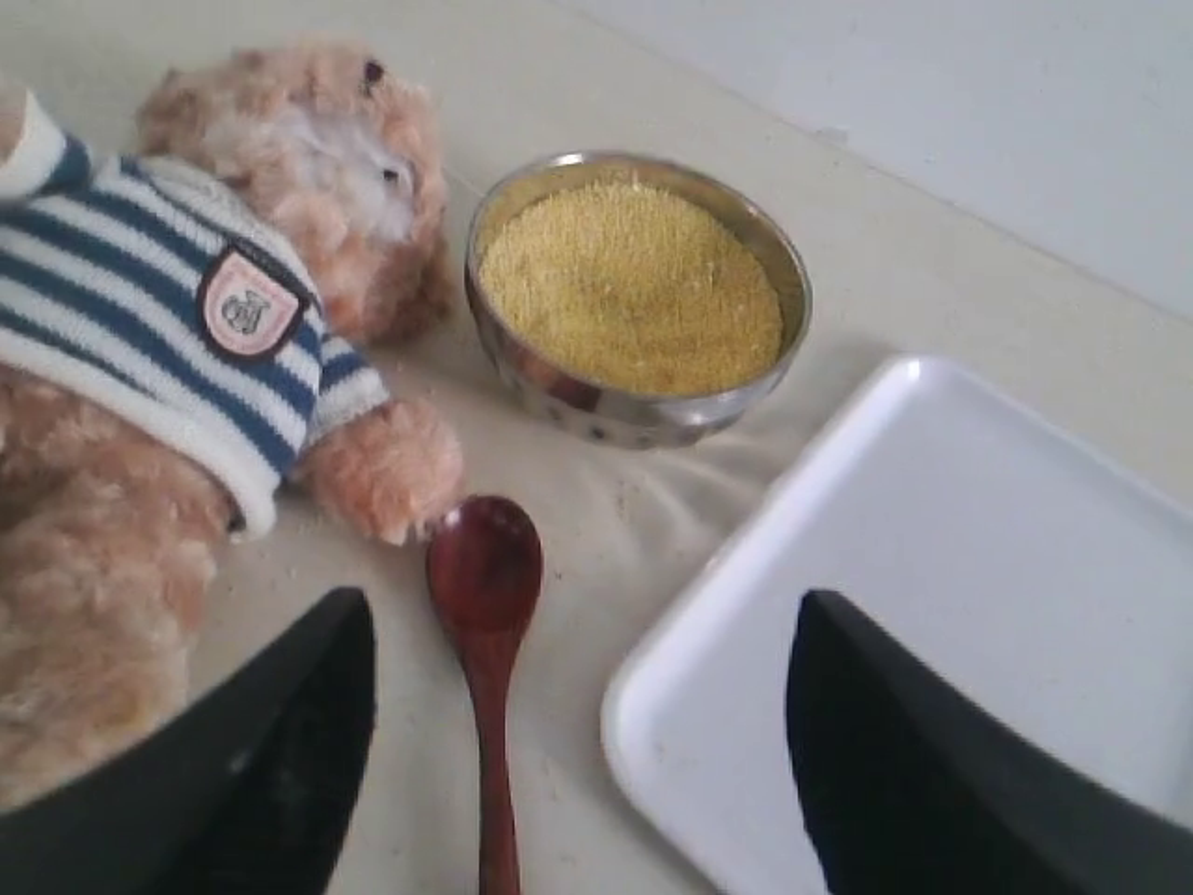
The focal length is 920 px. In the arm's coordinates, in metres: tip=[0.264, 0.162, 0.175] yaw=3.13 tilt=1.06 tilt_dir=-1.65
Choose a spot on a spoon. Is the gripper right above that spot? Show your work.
Spoon: pixel (487, 550)
Spot straight below the gripper: below the picture
Error right in the picture ~ -0.011 m
Error up in the picture ~ 0.120 m
Picture right, in the arm's axes = (cos(yaw), sin(yaw)) = (cos(3.13), sin(3.13)) = (-1.000, 0.012)
Picture up, in the arm's axes = (-sin(yaw), cos(yaw)) = (-0.012, -1.000)
Move = error right * picture right + error up * picture up = -0.011 * (-1.000, 0.012) + 0.120 * (-0.012, -1.000) = (0.010, -0.120) m
Target = tip + move = (0.264, 0.162) + (0.010, -0.120) = (0.274, 0.042) m
Length of the move = sqrt(0.010**2 + (-0.120)**2) = 0.120 m
Lined up (within 0.02 m)? 0.120 >= 0.02, so no
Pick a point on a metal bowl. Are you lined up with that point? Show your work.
Metal bowl: pixel (593, 411)
Spot straight below the gripper: below the picture
Error right in the picture ~ 0.021 m
Error up in the picture ~ 0.158 m
Picture right, in the arm's axes = (cos(yaw), sin(yaw)) = (cos(3.13), sin(3.13)) = (-1.000, 0.012)
Picture up, in the arm's axes = (-sin(yaw), cos(yaw)) = (-0.012, -1.000)
Move = error right * picture right + error up * picture up = 0.021 * (-1.000, 0.012) + 0.158 * (-0.012, -1.000) = (-0.023, -0.158) m
Target = tip + move = (0.264, 0.162) + (-0.023, -0.158) = (0.241, 0.004) m
Length of the move = sqrt((-0.023)**2 + (-0.158)**2) = 0.160 m
Lined up (within 0.02 m)? 0.160 >= 0.02, so no
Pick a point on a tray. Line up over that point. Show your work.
Tray: pixel (1016, 560)
Spot straight below the gripper: below the picture
Error right in the picture ~ 0.207 m
Error up in the picture ~ 0.147 m
Picture right, in the arm's axes = (cos(yaw), sin(yaw)) = (cos(3.13), sin(3.13)) = (-1.000, 0.012)
Picture up, in the arm's axes = (-sin(yaw), cos(yaw)) = (-0.012, -1.000)
Move = error right * picture right + error up * picture up = 0.207 * (-1.000, 0.012) + 0.147 * (-0.012, -1.000) = (-0.209, -0.145) m
Target = tip + move = (0.264, 0.162) + (-0.209, -0.145) = (0.055, 0.017) m
Length of the move = sqrt((-0.209)**2 + (-0.145)**2) = 0.254 m
Already lined up (within 0.02 m)? 0.254 >= 0.02, so no
